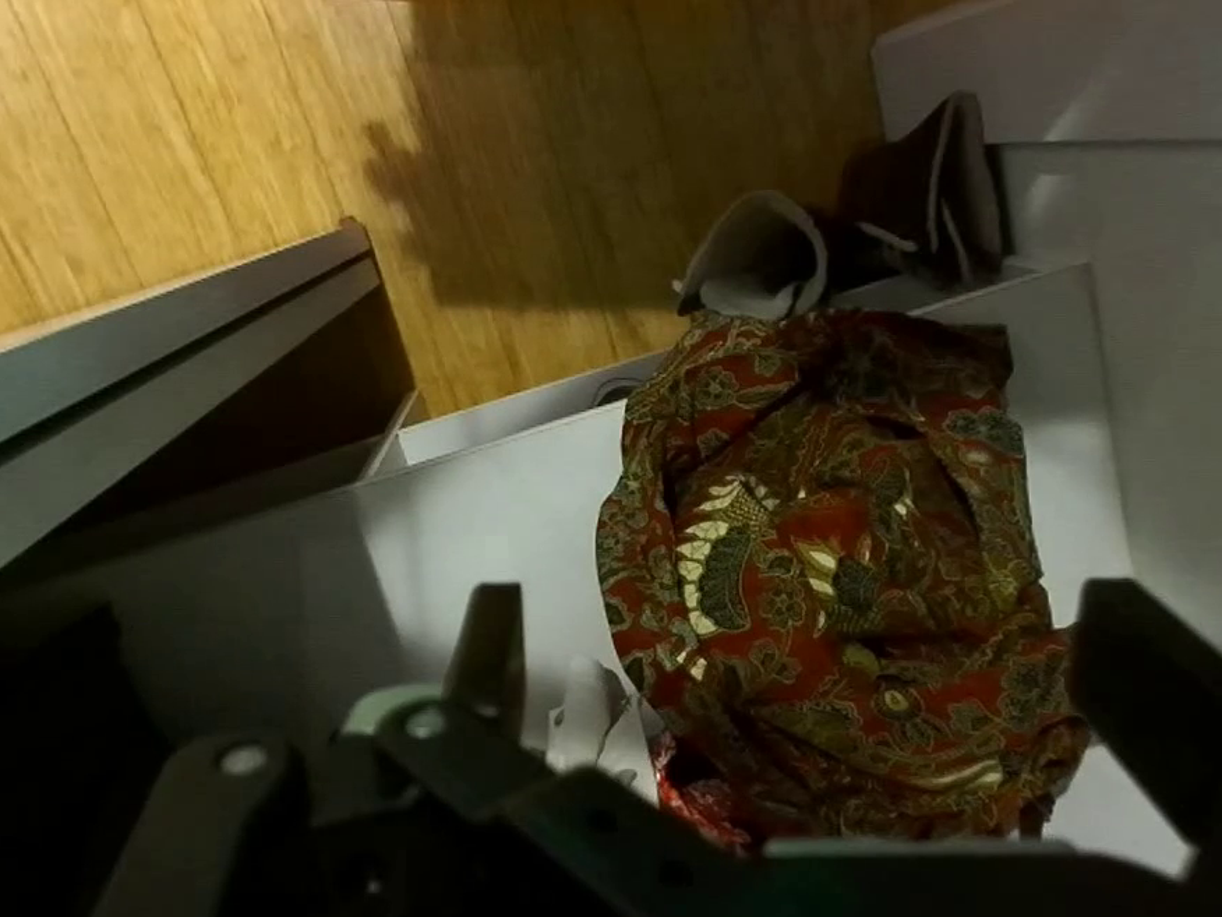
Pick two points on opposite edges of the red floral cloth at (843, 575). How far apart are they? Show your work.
True span: about 33.3 cm
Opposite edges: (610, 624), (1031, 537)
Span in the image = sqrt((1031 - 610)^2 + (624 - 537)^2) = 430 px
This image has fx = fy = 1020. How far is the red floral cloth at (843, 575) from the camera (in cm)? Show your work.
Depth = focal length * true span / span in the image = 1020 * 33.3 / 430 = 79.0 cm
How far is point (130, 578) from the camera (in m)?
0.95
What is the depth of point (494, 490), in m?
0.93
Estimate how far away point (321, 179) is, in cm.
109.4
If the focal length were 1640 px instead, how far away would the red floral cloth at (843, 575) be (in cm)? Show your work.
Depth = focal length * true span / span in the image = 1640 * 33.3 / 430 = 127.0 cm
